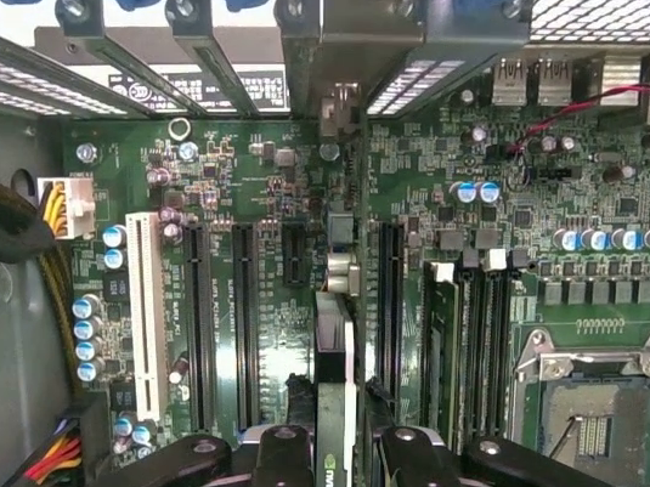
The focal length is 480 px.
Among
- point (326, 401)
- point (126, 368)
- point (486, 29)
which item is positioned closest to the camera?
point (486, 29)

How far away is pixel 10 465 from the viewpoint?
168mm

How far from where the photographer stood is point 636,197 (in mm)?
209

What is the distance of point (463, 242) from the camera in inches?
8.10

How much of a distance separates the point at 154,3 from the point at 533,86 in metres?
0.15

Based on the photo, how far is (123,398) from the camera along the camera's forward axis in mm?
204

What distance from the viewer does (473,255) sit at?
7.56 inches

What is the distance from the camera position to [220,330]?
20.5 centimetres

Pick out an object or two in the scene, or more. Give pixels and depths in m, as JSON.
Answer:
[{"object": "gpu", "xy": [333, 412], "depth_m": 0.129}, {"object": "square silver processor socket", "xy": [594, 417], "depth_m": 0.218}, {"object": "green motherboard", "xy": [254, 169], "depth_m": 0.199}]

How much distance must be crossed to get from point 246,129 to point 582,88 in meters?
0.13

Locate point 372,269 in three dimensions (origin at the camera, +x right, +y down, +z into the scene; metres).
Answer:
(0.020, 0.011, 0.204)

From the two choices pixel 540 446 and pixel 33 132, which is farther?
pixel 540 446

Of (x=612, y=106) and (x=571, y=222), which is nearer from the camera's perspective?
(x=612, y=106)

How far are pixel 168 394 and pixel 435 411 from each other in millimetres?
118

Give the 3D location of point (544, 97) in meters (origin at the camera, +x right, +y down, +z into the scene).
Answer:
(0.085, -0.056, 0.186)

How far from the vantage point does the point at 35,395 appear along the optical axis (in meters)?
0.18

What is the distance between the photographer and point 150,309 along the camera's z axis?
193 millimetres

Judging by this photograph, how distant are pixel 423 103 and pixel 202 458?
5.14 inches
